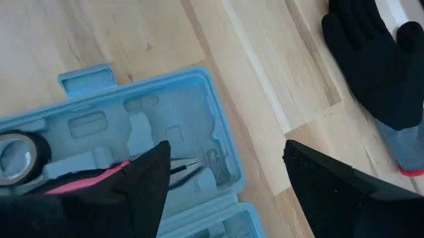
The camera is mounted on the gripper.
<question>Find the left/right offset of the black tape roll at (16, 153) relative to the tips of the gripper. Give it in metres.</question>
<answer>0.164 metres to the left</answer>
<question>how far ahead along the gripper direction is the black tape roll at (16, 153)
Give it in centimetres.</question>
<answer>5.2 centimetres</answer>
